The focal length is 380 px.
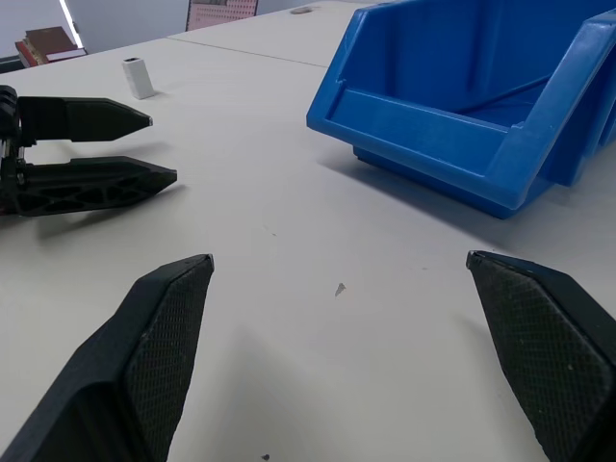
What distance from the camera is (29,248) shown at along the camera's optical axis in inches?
7.48

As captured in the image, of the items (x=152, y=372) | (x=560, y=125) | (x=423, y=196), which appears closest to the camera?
(x=152, y=372)

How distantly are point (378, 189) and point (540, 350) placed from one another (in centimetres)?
14.2

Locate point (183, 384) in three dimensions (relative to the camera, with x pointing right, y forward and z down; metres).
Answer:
(-0.025, 0.079, 0.031)

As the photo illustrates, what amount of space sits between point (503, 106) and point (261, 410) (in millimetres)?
255

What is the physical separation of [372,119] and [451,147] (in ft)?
0.141

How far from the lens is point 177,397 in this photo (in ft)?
0.244

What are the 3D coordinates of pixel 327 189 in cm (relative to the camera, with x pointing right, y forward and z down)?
(1.4, 21.2, -2.5)

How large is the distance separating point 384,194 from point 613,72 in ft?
0.338

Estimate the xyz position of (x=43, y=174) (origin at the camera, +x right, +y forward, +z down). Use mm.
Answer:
(-125, 181, -29)

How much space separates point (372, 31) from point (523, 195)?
119mm

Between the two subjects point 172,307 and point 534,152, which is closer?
point 172,307

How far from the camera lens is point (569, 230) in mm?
163

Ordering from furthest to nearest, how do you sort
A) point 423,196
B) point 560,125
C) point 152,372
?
1. point 423,196
2. point 560,125
3. point 152,372

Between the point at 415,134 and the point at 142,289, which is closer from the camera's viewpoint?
the point at 142,289

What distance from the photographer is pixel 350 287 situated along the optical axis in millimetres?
150

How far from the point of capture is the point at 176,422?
0.244 feet

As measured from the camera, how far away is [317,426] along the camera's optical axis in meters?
0.105

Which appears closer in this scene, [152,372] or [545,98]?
[152,372]

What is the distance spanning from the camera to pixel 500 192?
0.440 ft

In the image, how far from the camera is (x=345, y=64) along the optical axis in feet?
0.633

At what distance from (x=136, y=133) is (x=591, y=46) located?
0.289m

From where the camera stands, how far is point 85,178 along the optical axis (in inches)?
7.36
